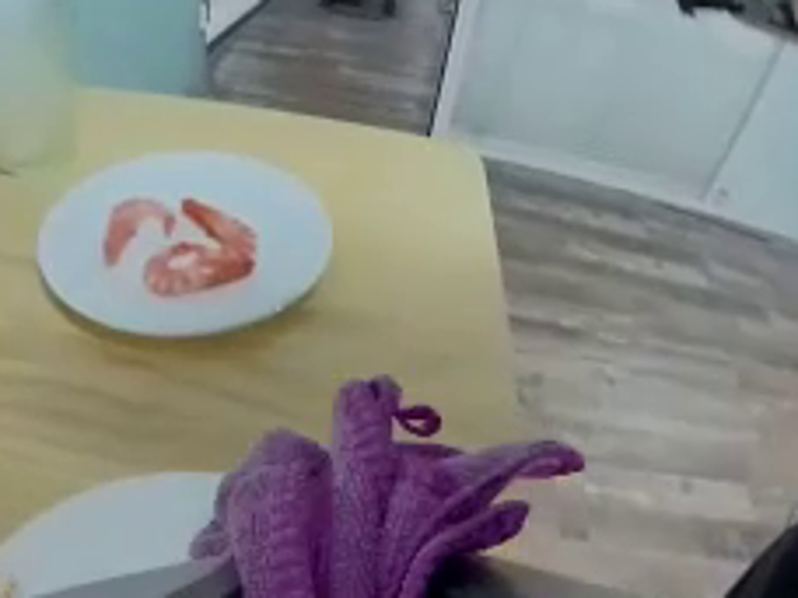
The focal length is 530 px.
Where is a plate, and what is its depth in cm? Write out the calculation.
Location: (288, 225)
Edge pixels: (40, 244), (330, 244)
Apparent size = 330 - 40 = 290 px
Actual size ≈ 14.9 cm
Depth = focal length · actual size / apparent size = 530 · 14.9 / 290 = 27.2 cm
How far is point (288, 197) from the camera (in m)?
0.30
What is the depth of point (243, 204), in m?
0.29
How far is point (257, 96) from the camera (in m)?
2.04
